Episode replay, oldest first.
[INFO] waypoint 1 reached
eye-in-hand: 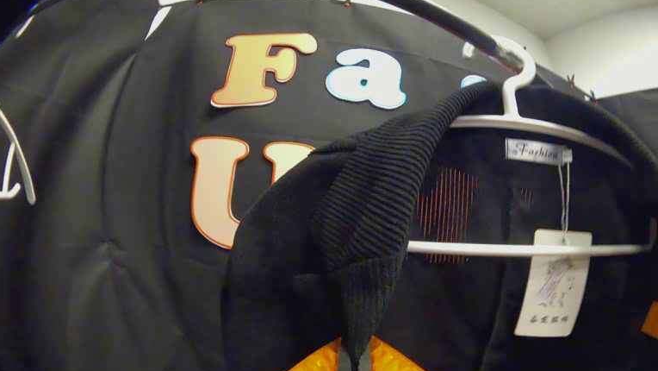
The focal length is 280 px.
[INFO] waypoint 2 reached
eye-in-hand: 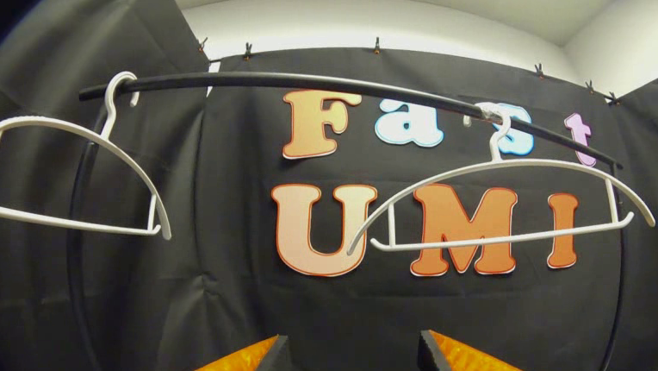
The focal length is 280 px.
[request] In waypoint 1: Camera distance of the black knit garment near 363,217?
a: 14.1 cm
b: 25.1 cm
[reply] a
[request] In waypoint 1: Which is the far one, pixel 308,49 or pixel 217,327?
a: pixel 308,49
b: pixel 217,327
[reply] a
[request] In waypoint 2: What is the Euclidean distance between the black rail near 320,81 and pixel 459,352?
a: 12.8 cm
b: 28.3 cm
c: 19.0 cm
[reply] b
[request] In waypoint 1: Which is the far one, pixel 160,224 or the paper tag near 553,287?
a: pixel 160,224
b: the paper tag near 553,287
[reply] a
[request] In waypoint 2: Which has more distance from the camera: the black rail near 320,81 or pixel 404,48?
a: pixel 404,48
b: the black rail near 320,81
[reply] a
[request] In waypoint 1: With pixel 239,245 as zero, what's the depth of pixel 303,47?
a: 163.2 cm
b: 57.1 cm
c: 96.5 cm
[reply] b
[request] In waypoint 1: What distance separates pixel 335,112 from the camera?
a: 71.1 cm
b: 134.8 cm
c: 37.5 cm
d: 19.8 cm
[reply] a
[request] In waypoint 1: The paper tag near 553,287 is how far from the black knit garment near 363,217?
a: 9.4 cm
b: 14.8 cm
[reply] b
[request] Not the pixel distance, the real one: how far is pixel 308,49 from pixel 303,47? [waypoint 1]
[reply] 2.1 cm
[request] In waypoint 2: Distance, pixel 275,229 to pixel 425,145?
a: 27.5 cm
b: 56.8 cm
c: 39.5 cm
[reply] b
